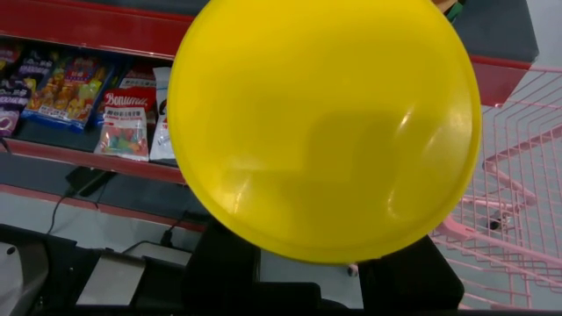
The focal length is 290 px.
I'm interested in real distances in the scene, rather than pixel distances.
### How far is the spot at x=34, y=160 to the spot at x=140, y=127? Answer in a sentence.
The real-world distance between the spot at x=34, y=160 and the spot at x=140, y=127 is approximately 0.759 m.

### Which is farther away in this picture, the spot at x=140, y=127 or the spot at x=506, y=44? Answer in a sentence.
Of the two, the spot at x=140, y=127 and the spot at x=506, y=44, the farther is the spot at x=140, y=127.

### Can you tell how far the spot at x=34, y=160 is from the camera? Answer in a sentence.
Along the camera's viewing axis, the spot at x=34, y=160 is 1.086 m out.

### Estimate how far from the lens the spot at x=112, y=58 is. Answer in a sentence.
Seen from the camera, the spot at x=112, y=58 lies at a depth of 0.738 m.

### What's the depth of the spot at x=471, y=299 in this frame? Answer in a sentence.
The photo places the spot at x=471, y=299 at a depth of 0.925 m.

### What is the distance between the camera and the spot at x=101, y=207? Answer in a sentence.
In this image, the depth of the spot at x=101, y=207 is roughly 1.060 m.

